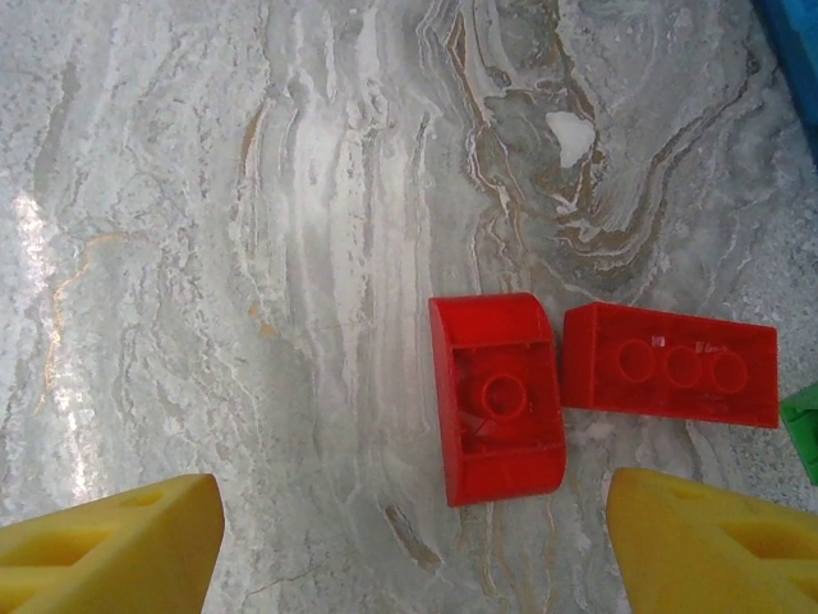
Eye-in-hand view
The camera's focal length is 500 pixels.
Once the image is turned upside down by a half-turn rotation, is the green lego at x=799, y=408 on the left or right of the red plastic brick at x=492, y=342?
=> left
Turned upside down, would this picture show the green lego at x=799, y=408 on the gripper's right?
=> no
